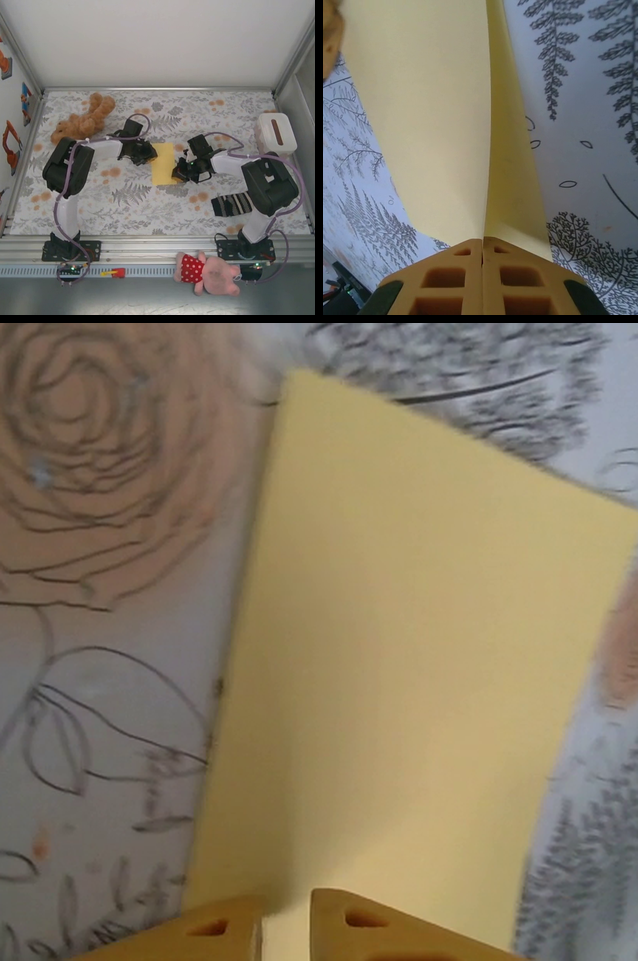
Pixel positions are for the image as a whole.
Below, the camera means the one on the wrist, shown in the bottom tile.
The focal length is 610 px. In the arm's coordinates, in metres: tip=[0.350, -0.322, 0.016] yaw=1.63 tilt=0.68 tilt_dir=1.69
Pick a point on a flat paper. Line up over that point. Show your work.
Flat paper: at (404, 648)
Where the gripper would land: (274, 911)
Offset right in the picture ≈ 0.026 m
Offset up in the picture ≈ 0.038 m
Picture right, in the arm's axes = (cos(yaw), sin(yaw)) = (cos(1.63), sin(1.63)) = (-0.059, 0.998)
Picture up, in the arm's axes = (-sin(yaw), cos(yaw)) = (-0.998, -0.059)
Move = offset right · picture right + offset up · picture up = 0.026 · (-0.059, 0.998) + 0.038 · (-0.998, -0.059) = (-0.039, 0.024) m
Goal = tip + move = (0.350, -0.322) + (-0.039, 0.024) = (0.311, -0.298) m
Length of the move = √((-0.039)² + 0.024²) = 0.046 m
Lined up before moving (within 0.02 m)? 0.046 ≥ 0.02, so no
